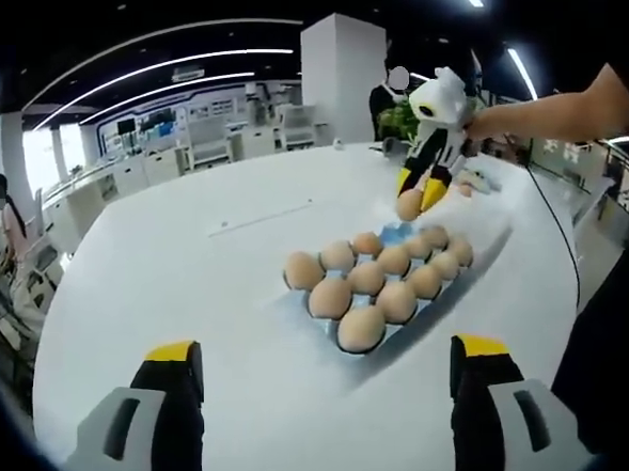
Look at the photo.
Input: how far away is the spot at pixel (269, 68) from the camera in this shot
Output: 4417 millimetres
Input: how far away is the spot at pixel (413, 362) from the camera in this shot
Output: 190 millimetres
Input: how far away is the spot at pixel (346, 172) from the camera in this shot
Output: 716 millimetres
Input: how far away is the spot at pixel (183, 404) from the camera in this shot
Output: 51 millimetres
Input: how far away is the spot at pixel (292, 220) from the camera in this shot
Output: 450 millimetres
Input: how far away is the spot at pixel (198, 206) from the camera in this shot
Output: 538 millimetres
